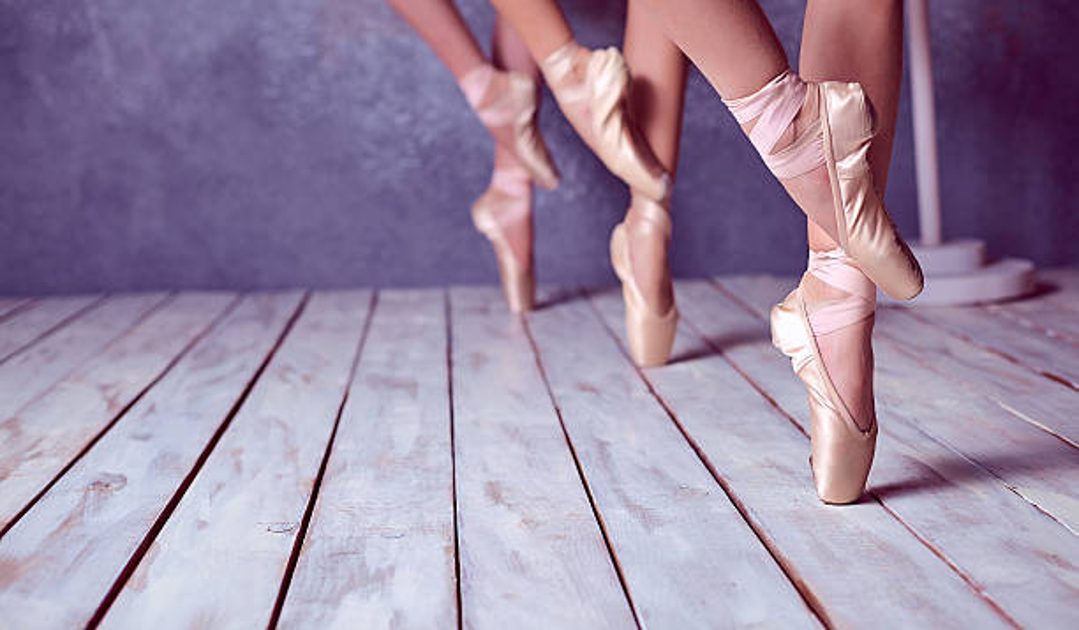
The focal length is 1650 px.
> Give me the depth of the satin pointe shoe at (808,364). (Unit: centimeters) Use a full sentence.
The satin pointe shoe at (808,364) lies at roughly 159 centimeters from the camera.
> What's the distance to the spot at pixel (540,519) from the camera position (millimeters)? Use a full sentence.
The spot at pixel (540,519) lies at roughly 1578 millimeters from the camera.
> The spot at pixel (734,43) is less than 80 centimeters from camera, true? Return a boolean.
false
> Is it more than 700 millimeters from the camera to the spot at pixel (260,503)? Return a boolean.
true
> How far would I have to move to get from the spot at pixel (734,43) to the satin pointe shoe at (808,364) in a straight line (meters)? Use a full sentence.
A straight line from the spot at pixel (734,43) to the satin pointe shoe at (808,364) would be 0.32 meters long.
